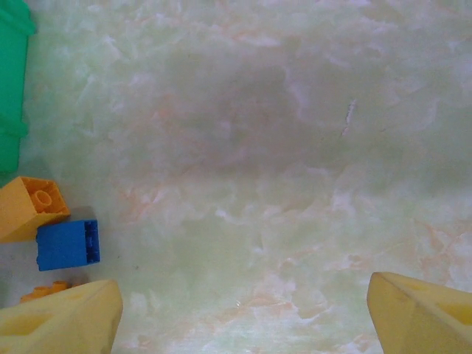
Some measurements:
### How far is the dark blue lego at (68, 245) beyond where the jaws currently end, along the gripper axis?
1) 9.3 cm 2) 17.0 cm
1) 9.3 cm

### wrist camera: gripper needs up or down to point at the green container at (17, 26)?
1) down 2) up
2) up

### left or right to line up w/ the dark blue lego at (68, 245)?
1) right 2) left
2) left

### how far left or right do the fingers have to go to be in line with the green container at (17, 26)
1) right: 18.1 cm 2) left: 18.1 cm
2) left: 18.1 cm

### How far forward must the end effector still travel before its fingertips come level with the green container at (17, 26)?
1) 19.2 cm 2) 60.2 cm 3) 41.1 cm 4) 28.1 cm
1) 19.2 cm

